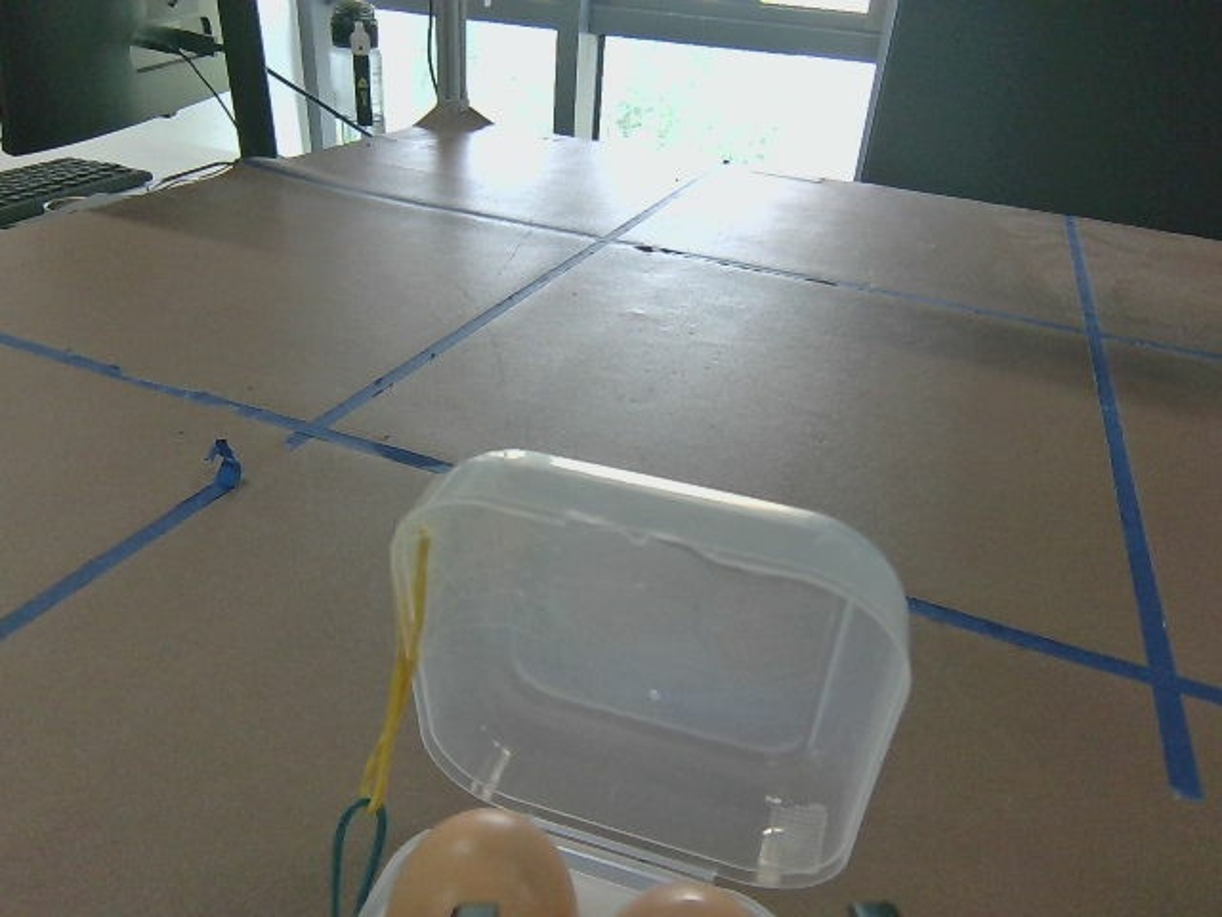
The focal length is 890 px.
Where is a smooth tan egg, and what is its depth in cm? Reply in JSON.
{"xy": [485, 854], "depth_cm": 18.7}
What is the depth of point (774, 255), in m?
0.797
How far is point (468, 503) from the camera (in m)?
0.169
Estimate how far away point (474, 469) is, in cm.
17.4
